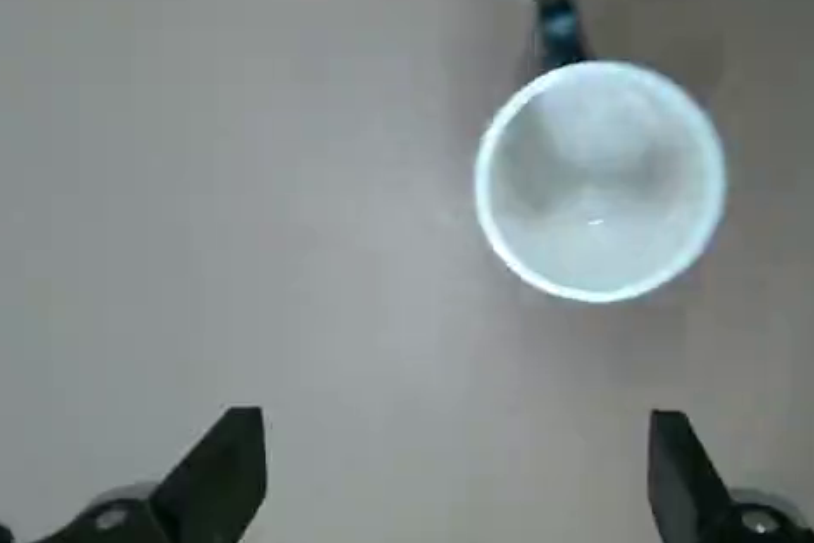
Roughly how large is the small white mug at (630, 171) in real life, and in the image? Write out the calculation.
Real span: about 9.8 cm
Edge pixels: (494, 117), (723, 209)
Span in the image = sqrt((723 - 494)^2 + (209 - 117)^2) = 247 px
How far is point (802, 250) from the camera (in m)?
0.35
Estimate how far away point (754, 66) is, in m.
0.33
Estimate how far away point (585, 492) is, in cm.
38.6
